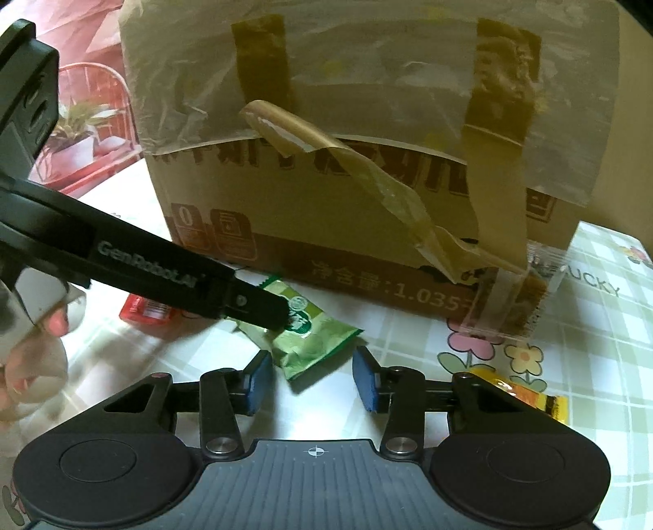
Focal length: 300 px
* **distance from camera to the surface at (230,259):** 23.9cm
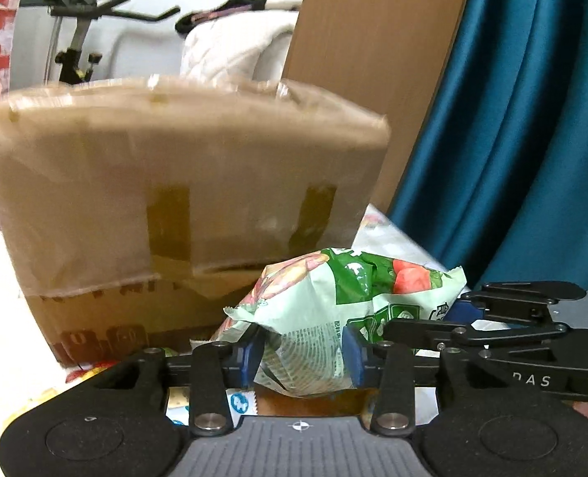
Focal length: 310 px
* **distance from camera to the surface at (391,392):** 6.8cm
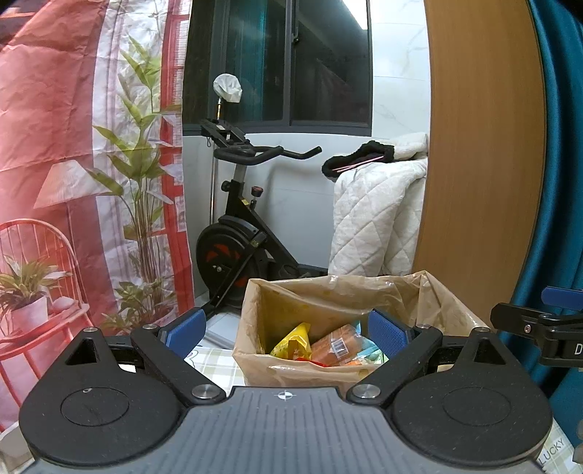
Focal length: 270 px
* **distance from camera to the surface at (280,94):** 147.2cm
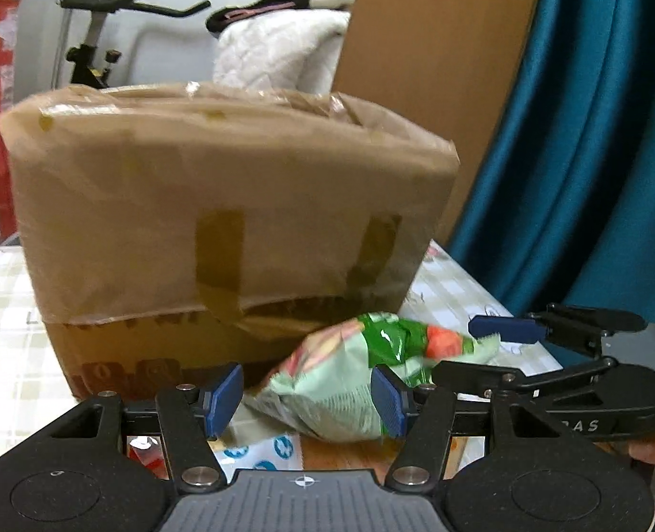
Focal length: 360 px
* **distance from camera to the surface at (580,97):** 47.5cm
